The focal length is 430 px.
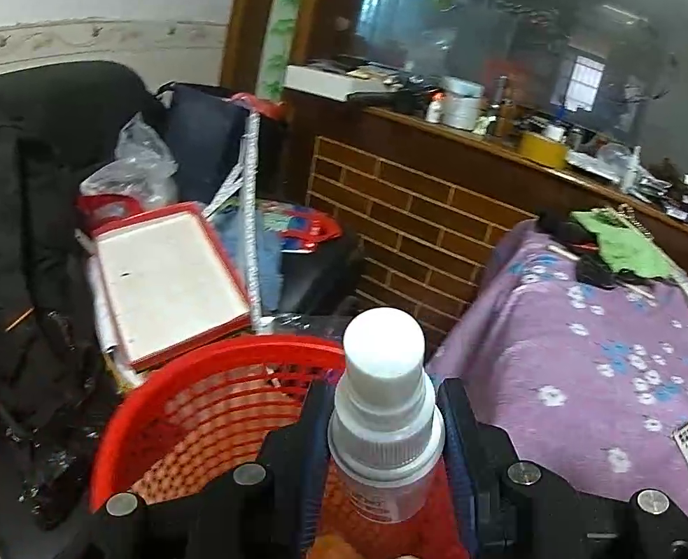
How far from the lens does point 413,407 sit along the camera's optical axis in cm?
8.0

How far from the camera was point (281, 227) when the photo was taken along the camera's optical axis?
97.1cm

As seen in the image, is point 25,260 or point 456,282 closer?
point 25,260

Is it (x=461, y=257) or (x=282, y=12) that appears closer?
(x=461, y=257)

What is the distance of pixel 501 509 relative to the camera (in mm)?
69

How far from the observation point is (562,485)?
2.70 inches

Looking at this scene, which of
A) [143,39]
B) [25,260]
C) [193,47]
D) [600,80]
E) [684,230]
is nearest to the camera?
[25,260]

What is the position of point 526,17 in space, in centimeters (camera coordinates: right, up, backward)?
(43.8, 65.9, -85.6)

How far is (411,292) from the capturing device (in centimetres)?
108.4

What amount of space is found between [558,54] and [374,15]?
53.6 cm

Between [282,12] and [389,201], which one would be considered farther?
[282,12]

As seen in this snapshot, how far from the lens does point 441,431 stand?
0.313ft

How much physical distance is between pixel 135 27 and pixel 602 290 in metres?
1.361

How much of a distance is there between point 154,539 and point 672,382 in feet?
1.631

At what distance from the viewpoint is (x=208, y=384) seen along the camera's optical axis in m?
0.243

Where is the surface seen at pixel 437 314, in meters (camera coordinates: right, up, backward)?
(0.234, -0.089, -1.068)

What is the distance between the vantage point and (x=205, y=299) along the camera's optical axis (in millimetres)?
656

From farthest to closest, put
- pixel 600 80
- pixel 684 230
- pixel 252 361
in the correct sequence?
pixel 600 80
pixel 684 230
pixel 252 361

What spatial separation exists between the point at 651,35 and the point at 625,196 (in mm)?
441

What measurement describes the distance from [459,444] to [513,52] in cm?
108.9

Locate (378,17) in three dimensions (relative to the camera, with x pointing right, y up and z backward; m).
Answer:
(0.083, 0.750, -1.069)

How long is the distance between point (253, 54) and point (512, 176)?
2.878 ft

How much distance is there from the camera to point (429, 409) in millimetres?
85
